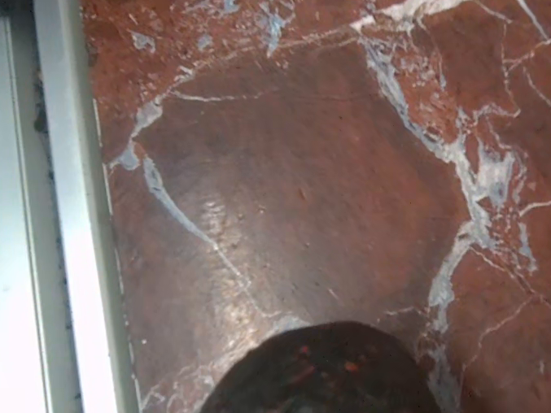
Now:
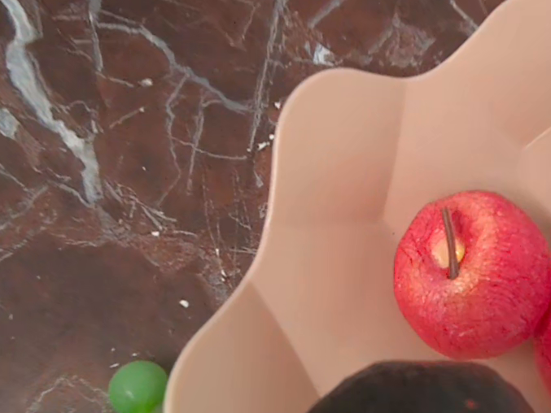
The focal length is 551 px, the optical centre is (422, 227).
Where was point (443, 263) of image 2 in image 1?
out of view
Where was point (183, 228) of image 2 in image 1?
out of view
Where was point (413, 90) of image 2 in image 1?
out of view
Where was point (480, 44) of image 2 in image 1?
out of view
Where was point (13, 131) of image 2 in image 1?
out of view
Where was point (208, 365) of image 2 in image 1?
out of view
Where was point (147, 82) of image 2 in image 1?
out of view
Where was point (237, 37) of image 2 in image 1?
out of view
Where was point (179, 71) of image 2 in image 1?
out of view
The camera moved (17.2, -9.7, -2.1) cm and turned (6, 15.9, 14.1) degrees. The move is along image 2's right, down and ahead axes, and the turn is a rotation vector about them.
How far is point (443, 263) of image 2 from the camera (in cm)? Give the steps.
Same point in image 1: out of view, so can't triangulate
Depth by eye ≈ 18.2 cm
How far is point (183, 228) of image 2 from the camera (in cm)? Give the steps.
Same point in image 1: out of view, so can't triangulate
Depth by eye ≈ 22.9 cm
